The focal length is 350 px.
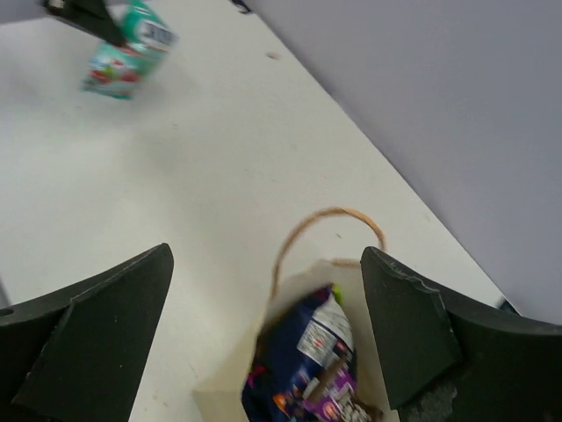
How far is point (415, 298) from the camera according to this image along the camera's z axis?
0.306 ft

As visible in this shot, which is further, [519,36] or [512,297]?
[512,297]

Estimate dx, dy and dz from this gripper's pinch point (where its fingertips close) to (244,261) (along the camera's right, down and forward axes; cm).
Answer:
(-5.4, 5.8, 41.6)

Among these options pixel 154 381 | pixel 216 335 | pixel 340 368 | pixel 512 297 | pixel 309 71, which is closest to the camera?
pixel 340 368

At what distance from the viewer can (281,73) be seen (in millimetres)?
792

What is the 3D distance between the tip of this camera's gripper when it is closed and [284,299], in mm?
184

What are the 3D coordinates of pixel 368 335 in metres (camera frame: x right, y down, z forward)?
(0.094, 0.129, 0.370)

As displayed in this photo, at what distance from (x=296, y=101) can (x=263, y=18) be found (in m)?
0.284

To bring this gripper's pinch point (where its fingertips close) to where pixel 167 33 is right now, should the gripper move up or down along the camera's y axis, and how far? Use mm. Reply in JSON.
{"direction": "up", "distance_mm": 293}

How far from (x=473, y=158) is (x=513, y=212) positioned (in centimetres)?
11.2

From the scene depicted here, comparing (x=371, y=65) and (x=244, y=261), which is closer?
(x=244, y=261)

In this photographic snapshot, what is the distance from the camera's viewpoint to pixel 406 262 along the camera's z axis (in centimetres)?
63.6

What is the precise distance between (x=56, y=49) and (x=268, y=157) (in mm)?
473

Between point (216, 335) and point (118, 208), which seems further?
point (118, 208)

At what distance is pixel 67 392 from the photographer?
0.256 feet

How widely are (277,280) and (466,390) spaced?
0.502 metres

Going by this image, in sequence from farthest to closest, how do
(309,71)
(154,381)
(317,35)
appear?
(309,71) → (317,35) → (154,381)

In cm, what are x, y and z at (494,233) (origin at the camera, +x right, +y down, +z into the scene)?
(39.2, 3.1, 62.5)

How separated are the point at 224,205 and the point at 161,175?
123 mm

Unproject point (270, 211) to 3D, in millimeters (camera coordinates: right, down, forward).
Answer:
(-19, -9, 619)

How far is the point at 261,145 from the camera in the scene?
0.683 metres

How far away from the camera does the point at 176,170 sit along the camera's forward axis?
24.17 inches

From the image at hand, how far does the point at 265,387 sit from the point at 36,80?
0.676 m

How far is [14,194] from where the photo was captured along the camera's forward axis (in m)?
0.529

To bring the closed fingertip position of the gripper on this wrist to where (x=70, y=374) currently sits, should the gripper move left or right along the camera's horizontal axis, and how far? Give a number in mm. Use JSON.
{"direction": "left", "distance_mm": 43}

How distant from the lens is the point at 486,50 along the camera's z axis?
19.95 inches

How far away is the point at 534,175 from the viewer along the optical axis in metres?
0.529
